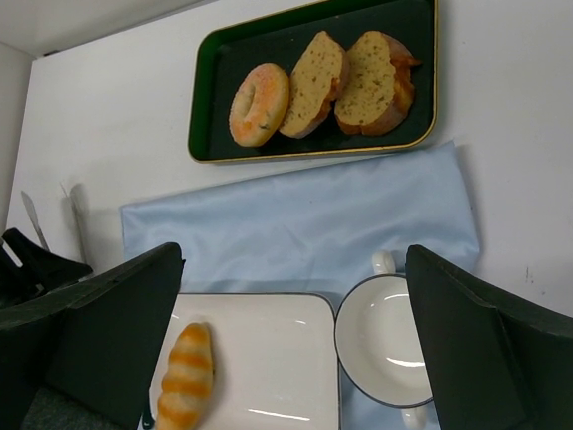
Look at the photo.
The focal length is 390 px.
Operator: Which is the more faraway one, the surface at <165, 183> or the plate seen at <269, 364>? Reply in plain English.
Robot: Of the two, the surface at <165, 183> and the plate seen at <269, 364>, the farther is the surface at <165, 183>.
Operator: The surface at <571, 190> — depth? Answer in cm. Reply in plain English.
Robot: The surface at <571, 190> sits 31.1 cm from the camera.
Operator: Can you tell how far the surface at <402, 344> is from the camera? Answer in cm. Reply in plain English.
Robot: The surface at <402, 344> is at a depth of 35.5 cm.
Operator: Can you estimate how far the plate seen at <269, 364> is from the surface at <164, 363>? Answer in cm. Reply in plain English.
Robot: In the real scene, the surface at <164, 363> and the plate seen at <269, 364> are separated by 14.8 cm, point to point.
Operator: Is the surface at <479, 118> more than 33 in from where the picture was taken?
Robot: nope
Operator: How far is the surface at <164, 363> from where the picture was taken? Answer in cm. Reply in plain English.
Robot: The surface at <164, 363> is at a depth of 48.9 cm.
